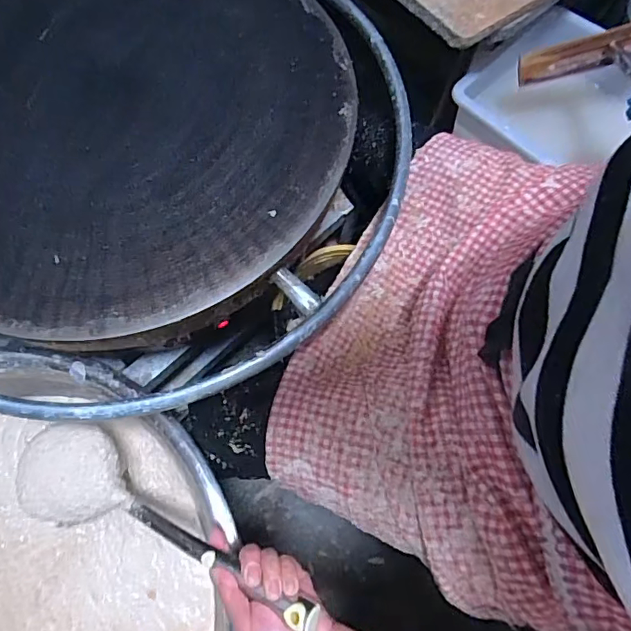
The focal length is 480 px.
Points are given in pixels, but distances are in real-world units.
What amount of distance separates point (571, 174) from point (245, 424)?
17.26 inches

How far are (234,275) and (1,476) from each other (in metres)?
0.45

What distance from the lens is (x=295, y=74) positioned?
21.49 inches

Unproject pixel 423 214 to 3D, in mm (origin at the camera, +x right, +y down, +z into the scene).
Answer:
(133, -132, 617)

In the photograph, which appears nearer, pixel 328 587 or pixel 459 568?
pixel 459 568

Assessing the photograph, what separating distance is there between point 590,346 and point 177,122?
17.49 inches

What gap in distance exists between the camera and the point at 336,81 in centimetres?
54.8

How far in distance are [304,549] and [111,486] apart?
1.581 ft

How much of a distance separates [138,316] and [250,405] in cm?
15.9

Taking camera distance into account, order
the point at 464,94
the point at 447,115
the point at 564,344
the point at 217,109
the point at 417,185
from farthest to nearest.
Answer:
the point at 447,115 → the point at 464,94 → the point at 417,185 → the point at 217,109 → the point at 564,344

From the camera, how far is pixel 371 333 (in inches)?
23.77

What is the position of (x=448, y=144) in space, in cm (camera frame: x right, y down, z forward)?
(16.7, -22.1, 61.4)

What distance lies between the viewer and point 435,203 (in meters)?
0.61

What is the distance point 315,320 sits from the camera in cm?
50.1

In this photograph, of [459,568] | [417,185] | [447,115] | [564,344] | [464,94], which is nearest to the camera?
[564,344]

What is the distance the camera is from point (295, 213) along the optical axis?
49.5cm

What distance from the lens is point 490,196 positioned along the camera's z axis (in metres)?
0.58

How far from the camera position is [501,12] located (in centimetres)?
60.9

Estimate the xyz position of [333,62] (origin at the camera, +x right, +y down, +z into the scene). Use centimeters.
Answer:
(2.1, -30.8, 55.2)

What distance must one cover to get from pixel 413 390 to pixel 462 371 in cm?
5.4

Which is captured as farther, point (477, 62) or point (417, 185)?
point (477, 62)

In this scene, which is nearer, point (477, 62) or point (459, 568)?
point (459, 568)

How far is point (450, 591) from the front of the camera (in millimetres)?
497
